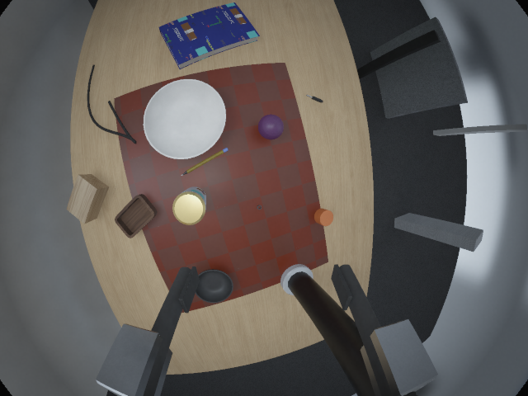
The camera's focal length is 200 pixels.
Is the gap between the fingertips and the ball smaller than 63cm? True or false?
True
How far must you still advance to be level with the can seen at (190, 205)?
17.8cm or so.
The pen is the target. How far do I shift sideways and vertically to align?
Jog 12.3cm left and 1.1cm up.
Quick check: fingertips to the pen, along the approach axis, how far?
It's 32.1cm.
